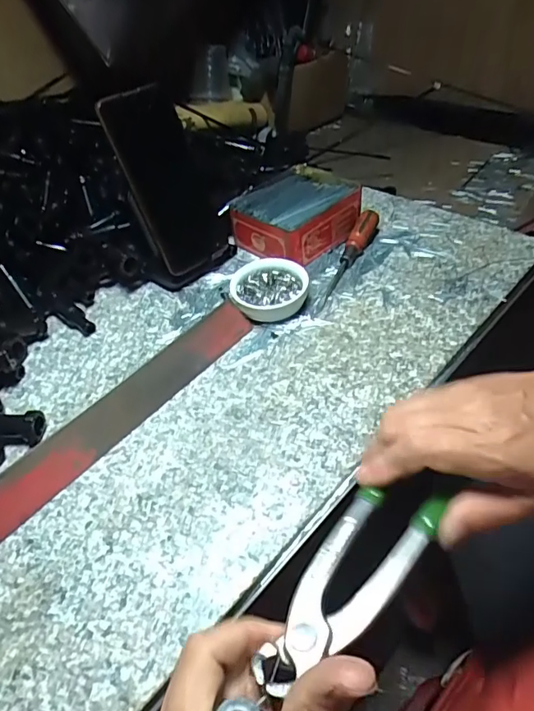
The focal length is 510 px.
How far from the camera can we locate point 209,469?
0.37 meters

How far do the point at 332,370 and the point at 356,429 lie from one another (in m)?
0.06

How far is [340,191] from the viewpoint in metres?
0.55

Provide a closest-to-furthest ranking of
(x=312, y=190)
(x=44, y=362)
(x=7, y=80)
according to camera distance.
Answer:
(x=44, y=362) < (x=312, y=190) < (x=7, y=80)

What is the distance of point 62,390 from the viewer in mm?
440

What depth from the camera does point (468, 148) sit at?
2.386 ft

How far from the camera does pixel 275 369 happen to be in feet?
1.42

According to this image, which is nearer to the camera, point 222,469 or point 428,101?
point 222,469

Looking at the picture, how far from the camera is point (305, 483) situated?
349 mm

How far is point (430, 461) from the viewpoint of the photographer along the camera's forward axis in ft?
0.82

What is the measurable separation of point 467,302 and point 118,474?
338 millimetres

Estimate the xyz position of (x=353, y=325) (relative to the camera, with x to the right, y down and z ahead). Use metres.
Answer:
(0.079, -0.027, 0.463)

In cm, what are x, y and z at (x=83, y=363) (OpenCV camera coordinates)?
(-16.8, 0.7, 46.4)

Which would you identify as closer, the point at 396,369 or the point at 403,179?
the point at 396,369

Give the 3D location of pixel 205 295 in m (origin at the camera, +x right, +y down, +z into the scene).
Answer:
(-0.062, -0.061, 0.516)

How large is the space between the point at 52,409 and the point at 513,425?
349 mm

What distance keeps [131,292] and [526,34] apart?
1.766 feet

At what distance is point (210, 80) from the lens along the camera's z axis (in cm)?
76.5

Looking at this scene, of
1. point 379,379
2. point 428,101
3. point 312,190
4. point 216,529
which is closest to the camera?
point 216,529

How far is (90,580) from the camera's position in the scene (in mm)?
317

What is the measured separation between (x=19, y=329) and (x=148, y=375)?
0.497 ft

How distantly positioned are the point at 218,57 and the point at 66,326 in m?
0.50
